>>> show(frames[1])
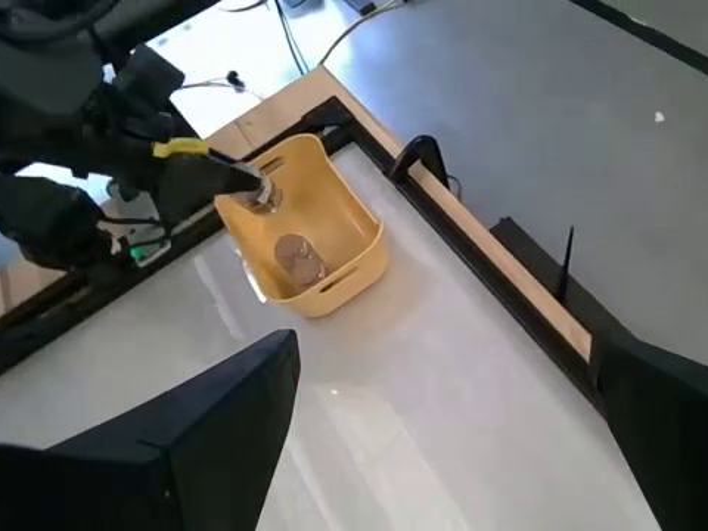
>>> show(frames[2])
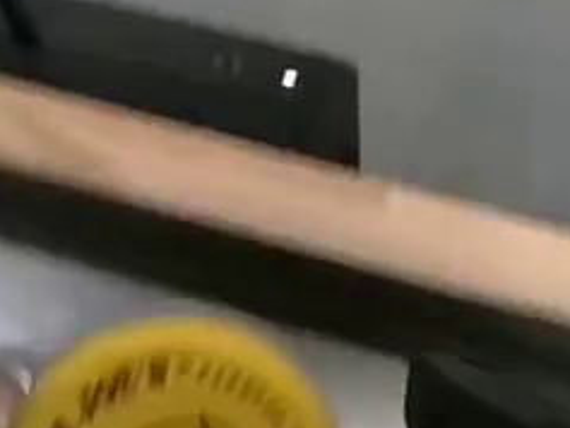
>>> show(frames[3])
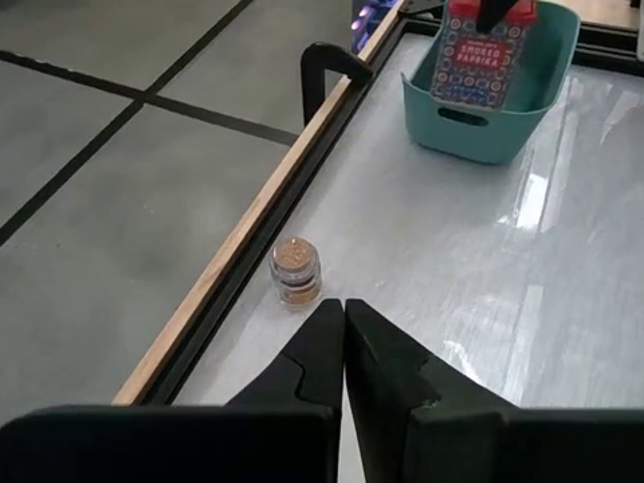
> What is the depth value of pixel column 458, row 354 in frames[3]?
35 cm
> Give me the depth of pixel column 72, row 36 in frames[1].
32 cm
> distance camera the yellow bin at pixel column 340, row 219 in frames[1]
61 cm
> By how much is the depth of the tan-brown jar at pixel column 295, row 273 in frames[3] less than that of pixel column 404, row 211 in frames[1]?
25 cm
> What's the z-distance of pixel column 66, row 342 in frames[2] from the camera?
21 cm
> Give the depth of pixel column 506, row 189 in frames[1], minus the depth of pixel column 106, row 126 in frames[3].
-31 cm
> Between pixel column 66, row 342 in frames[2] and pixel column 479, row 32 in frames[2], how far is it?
103 cm
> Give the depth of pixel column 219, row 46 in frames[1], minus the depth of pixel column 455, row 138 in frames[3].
206 cm
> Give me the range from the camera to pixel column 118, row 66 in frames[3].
217 cm
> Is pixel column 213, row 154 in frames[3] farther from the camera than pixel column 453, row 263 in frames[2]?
yes
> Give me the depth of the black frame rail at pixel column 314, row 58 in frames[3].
55 cm
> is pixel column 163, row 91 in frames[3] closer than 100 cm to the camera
no
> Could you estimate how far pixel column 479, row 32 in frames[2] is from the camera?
115 cm
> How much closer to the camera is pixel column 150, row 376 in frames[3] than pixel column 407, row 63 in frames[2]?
80 cm
